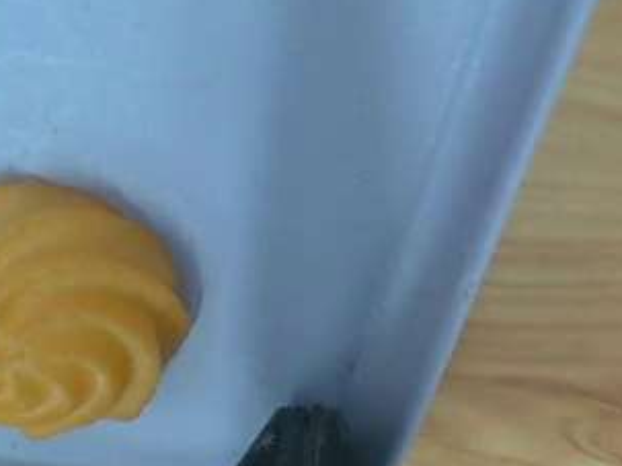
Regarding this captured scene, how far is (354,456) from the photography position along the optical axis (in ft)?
0.382

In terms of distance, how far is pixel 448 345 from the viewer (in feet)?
0.451

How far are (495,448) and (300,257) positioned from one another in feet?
0.178

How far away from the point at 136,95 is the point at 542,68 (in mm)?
55

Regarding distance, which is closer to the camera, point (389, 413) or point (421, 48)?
point (421, 48)

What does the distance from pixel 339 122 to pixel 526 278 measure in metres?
0.041

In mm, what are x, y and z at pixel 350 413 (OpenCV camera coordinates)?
(7, 31, 149)

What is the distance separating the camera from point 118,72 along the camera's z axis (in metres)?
0.121

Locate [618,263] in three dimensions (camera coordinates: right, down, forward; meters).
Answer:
(0.050, 0.005, 0.140)

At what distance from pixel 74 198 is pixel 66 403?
0.030 meters

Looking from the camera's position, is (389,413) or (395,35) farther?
(389,413)

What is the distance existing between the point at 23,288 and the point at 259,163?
3.8cm

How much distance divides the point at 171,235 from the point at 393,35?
0.043m

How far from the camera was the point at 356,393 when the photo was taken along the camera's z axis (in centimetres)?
14.8

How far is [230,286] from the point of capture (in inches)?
5.41

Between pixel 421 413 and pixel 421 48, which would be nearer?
pixel 421 48

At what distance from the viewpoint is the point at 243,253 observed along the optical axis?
13.5 cm

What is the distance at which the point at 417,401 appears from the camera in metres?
0.142

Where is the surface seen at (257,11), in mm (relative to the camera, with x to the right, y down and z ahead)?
(-7, -29, 118)

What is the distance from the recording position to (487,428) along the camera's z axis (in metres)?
0.155

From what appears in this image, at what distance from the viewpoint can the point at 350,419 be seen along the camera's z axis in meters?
0.149
